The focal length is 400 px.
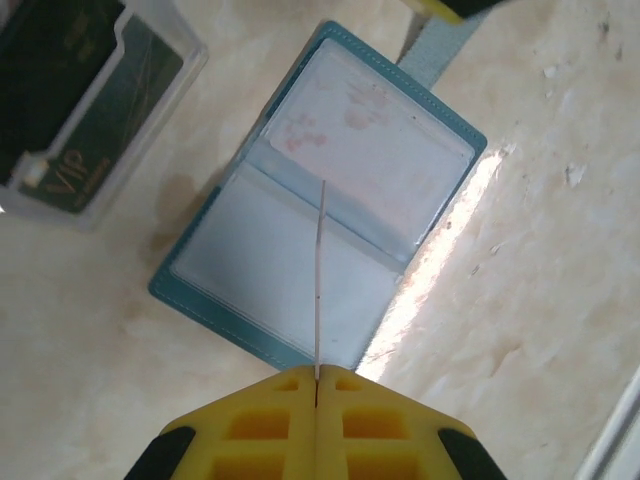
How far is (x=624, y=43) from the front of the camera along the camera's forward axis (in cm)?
21.6

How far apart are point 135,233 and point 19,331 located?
72 mm

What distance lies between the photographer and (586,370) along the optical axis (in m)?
0.23

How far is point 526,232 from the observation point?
218 mm

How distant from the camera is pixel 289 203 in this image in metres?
0.18

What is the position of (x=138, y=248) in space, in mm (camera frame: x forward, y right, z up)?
(191, -85, -2)

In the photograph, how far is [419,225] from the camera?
19.9 cm

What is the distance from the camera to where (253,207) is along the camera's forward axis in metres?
0.18

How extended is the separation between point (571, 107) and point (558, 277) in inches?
3.76

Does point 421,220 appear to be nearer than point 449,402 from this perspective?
Yes

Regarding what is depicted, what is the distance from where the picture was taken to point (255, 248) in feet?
0.59

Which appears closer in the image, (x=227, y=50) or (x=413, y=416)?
(x=413, y=416)

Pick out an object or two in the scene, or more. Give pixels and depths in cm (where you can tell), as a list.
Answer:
- dark green card marked VIP (85,131): 16.3 cm
- clear plastic tray (151,51)
- thin credit card (320,271): 18.5 cm

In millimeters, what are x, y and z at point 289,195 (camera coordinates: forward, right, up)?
(187, -11, 23)

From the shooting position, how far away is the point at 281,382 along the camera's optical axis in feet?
0.27

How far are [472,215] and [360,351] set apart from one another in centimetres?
9.6

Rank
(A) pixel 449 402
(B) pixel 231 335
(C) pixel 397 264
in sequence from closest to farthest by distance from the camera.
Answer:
1. (B) pixel 231 335
2. (C) pixel 397 264
3. (A) pixel 449 402

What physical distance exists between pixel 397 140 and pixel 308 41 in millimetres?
66
